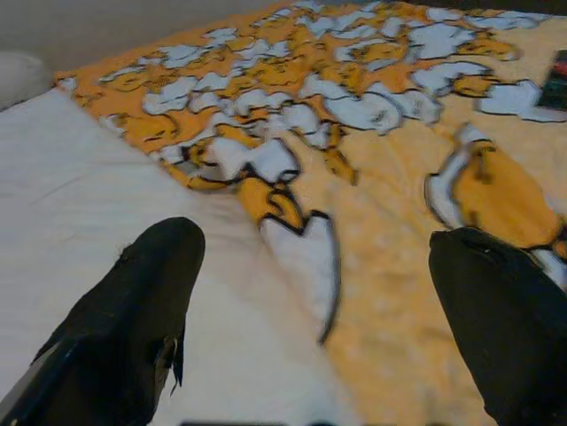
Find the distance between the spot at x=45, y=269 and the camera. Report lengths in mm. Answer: 416
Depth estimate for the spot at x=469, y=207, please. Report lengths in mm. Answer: 364
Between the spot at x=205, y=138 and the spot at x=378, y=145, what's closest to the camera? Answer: spot at x=378, y=145
